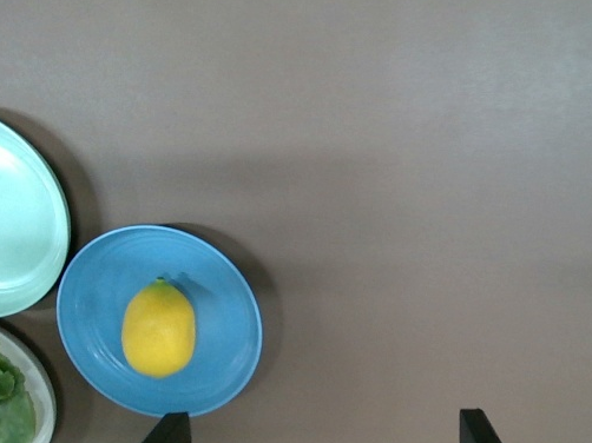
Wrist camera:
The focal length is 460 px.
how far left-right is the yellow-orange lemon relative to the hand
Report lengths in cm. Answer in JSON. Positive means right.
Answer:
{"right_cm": -15.6}
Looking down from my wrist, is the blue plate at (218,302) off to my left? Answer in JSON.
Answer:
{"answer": true}
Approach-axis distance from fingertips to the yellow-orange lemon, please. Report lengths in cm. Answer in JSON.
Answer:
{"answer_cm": 22.6}
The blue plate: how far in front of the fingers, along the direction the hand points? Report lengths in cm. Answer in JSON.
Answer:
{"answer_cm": 26.9}
